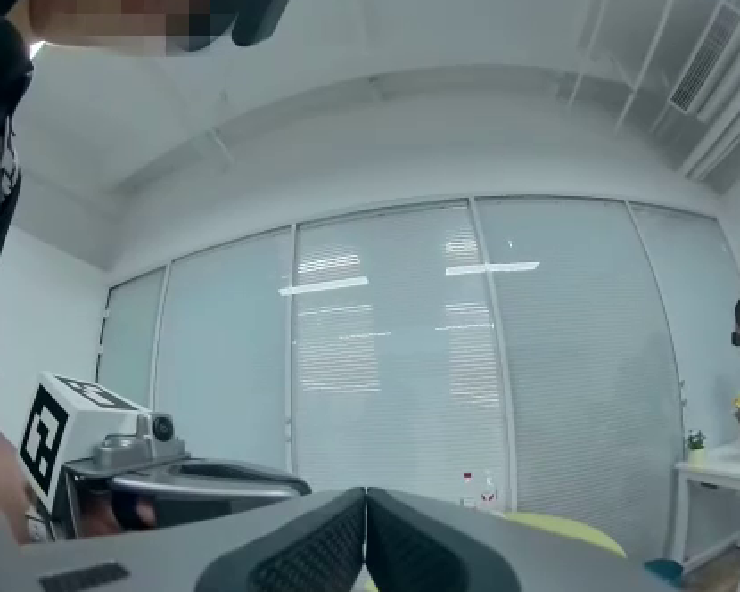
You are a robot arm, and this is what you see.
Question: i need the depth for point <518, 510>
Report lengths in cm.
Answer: 93 centimetres.

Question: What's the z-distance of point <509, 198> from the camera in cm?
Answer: 161 centimetres.

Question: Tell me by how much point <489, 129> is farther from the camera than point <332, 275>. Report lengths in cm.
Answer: 27 centimetres.

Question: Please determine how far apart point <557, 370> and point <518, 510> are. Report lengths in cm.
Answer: 74 centimetres.

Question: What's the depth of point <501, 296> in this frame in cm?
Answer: 138 centimetres.

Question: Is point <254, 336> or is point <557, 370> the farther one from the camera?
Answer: Point <254, 336>.

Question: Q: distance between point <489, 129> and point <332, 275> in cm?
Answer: 163 centimetres.

